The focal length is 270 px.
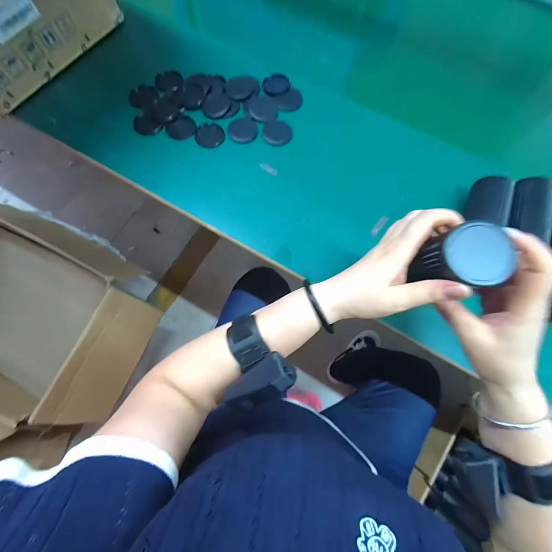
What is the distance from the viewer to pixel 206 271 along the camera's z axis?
1.075 meters

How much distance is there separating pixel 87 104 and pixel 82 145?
94 millimetres

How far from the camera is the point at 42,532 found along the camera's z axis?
139 millimetres

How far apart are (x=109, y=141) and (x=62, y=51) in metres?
0.220

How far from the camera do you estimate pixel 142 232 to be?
1234 mm

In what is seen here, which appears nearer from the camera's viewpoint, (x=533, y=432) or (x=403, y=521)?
(x=403, y=521)

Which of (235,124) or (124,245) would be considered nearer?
(235,124)

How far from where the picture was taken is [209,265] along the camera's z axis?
1.068 metres

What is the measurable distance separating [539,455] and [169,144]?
0.614 metres

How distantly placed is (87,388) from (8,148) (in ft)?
4.636

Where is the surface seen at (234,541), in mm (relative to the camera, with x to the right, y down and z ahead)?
(-23, 151, 153)

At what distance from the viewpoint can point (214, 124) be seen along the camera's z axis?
1.573 ft

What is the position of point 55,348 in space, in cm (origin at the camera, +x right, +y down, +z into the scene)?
(-74.7, 24.7, 91.5)

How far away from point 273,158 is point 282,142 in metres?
0.036

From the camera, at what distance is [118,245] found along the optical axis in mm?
1175

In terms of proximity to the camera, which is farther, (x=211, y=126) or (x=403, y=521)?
(x=211, y=126)

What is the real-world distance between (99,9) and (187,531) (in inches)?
31.28

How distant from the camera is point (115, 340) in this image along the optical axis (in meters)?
0.765

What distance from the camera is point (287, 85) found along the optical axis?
0.497 metres

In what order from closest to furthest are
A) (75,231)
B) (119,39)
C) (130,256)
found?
1. (119,39)
2. (75,231)
3. (130,256)

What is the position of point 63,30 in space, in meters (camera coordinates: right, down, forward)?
(-0.380, -0.438, 0.482)

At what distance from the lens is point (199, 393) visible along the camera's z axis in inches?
10.63

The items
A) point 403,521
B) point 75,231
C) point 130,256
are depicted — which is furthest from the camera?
point 130,256
